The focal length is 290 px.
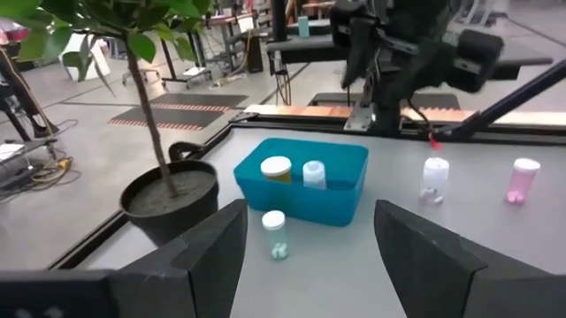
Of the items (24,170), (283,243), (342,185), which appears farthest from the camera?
(24,170)

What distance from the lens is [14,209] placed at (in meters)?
2.089

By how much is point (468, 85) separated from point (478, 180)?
220mm

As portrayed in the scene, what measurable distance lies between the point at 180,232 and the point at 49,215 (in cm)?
226.2

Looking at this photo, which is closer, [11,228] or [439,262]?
[439,262]

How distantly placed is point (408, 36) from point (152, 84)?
16.518 feet

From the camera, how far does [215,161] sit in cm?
59.8

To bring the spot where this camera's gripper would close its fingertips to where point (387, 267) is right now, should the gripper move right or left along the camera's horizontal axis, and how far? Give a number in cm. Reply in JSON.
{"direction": "right", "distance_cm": 2.4}

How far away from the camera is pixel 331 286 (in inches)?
12.65

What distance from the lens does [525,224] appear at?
0.362 meters

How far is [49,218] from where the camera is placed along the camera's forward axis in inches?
76.65

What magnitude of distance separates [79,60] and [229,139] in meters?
0.446

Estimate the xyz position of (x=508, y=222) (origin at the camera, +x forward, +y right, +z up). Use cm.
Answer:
(37.0, 29.2, -7.9)

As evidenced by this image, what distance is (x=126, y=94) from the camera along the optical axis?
439.3cm

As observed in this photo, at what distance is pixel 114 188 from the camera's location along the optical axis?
7.153 feet

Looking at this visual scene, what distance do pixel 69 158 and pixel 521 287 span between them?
3.328m

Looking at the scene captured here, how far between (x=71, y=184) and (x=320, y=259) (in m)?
2.646

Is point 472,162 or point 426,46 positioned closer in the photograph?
point 426,46

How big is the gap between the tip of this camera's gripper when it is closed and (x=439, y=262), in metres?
0.050

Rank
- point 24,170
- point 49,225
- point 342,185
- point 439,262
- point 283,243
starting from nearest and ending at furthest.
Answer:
point 439,262 < point 283,243 < point 342,185 < point 49,225 < point 24,170

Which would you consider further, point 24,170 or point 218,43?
point 218,43

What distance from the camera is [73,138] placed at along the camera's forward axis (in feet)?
10.311

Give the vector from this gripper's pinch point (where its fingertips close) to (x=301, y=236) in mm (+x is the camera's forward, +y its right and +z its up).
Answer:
(283, 11, -83)

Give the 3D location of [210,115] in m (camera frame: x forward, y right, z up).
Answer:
(3.203, -0.843, 0.520)

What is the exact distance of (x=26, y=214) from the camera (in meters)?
2.029

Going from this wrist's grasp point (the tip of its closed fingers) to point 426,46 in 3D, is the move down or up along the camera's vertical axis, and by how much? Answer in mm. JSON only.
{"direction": "up", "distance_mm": 133}

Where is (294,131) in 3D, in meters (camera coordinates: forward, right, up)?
(0.670, 0.020, 0.071)
